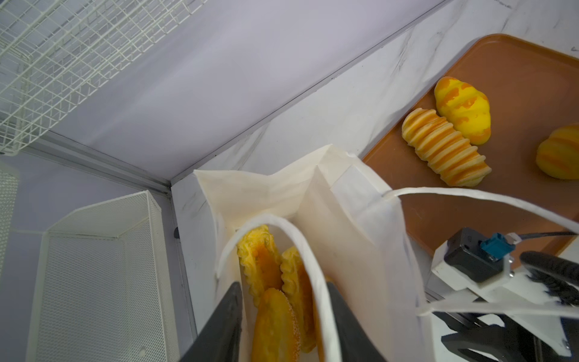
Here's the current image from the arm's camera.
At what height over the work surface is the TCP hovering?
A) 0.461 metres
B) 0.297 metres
B) 0.297 metres

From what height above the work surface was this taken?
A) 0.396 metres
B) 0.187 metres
A) 0.396 metres

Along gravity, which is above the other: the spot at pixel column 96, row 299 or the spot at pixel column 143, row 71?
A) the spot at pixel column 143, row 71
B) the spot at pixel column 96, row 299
A) the spot at pixel column 143, row 71

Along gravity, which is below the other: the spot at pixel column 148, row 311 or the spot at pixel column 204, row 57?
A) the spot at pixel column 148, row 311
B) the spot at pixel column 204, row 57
A) the spot at pixel column 148, row 311

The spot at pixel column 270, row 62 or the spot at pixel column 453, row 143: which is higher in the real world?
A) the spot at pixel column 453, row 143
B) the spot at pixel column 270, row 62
B) the spot at pixel column 270, row 62

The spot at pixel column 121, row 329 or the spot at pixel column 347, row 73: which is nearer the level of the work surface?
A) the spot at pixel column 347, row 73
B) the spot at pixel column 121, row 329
A) the spot at pixel column 347, row 73

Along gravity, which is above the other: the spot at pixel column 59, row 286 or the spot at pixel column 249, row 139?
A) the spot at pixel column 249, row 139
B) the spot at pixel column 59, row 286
B) the spot at pixel column 59, row 286

